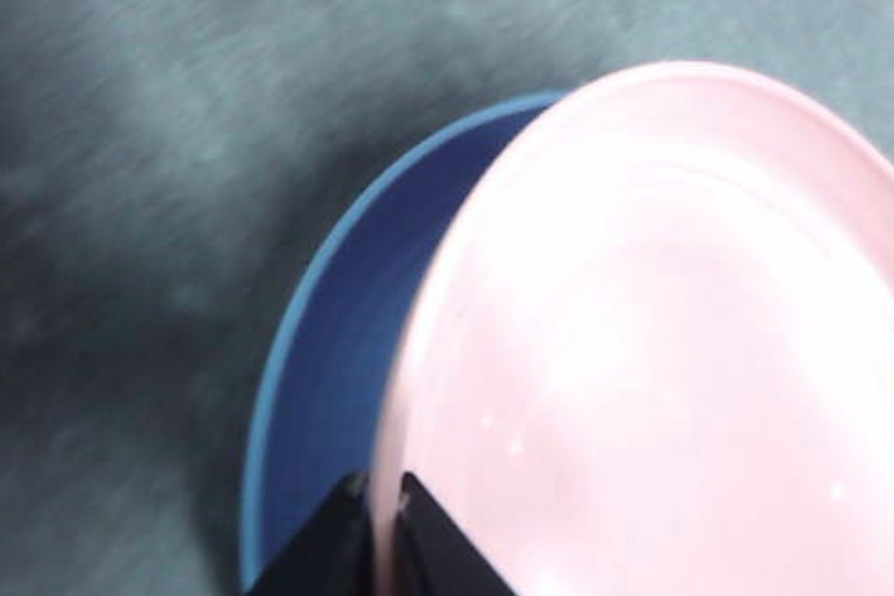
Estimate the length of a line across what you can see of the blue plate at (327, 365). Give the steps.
True span ≈ 10.3 cm
Opposite edges: (240, 555), (465, 118)
Span in the image = √((465 − 240)² + (555 − 118)²) = 492 px
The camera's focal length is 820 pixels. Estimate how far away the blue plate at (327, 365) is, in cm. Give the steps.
Depth = focal length × true span ÷ span in the image = 820 × 10.3 ÷ 492 = 17.2 cm
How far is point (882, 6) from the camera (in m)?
0.302
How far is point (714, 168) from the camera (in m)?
0.180
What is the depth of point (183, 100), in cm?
19.6
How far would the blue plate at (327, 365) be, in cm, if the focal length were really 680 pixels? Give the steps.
Depth = focal length × true span ÷ span in the image = 680 × 10.3 ÷ 492 = 14.2 cm
